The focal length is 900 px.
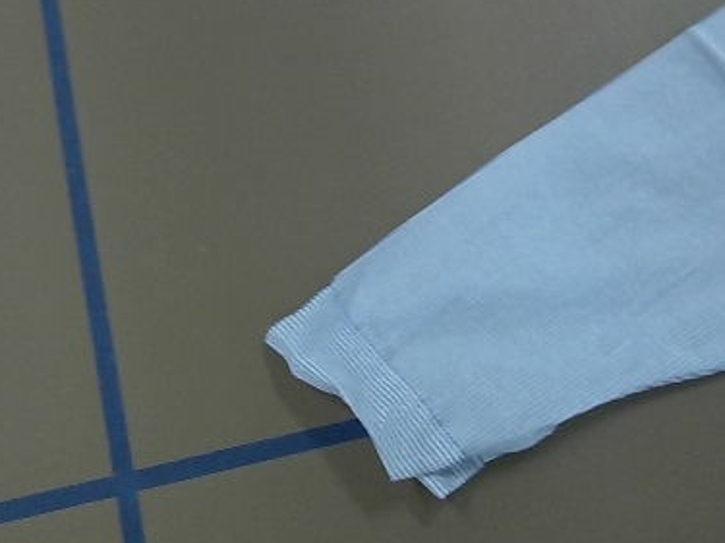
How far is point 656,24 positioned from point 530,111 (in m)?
0.089

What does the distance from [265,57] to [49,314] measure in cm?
17.7

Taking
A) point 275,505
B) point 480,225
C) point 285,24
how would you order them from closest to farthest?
point 275,505 → point 480,225 → point 285,24

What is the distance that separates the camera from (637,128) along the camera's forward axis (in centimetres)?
47.9

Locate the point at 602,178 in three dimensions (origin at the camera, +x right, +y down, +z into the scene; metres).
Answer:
(0.122, -0.047, 0.468)

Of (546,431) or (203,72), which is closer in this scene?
(546,431)

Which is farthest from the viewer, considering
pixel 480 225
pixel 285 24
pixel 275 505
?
pixel 285 24

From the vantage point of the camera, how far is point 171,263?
1.468 feet

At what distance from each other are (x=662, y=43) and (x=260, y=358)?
275mm

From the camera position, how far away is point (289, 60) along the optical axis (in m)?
0.486

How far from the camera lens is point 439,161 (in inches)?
18.55

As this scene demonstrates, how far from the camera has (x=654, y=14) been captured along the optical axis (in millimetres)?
504

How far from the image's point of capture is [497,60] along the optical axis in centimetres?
49.1

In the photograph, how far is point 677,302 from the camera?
1.473 feet

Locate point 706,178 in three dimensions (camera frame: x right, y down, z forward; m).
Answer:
(0.175, -0.047, 0.472)

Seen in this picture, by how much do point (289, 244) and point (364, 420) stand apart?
0.326 ft

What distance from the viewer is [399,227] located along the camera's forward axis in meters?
0.460

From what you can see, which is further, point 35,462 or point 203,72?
point 203,72

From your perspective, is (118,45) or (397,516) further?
(118,45)

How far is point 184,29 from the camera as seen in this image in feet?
1.606

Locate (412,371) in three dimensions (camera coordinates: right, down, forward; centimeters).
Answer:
(2.4, 4.8, 42.8)

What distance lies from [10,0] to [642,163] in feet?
1.150

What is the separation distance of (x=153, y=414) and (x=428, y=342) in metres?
0.136
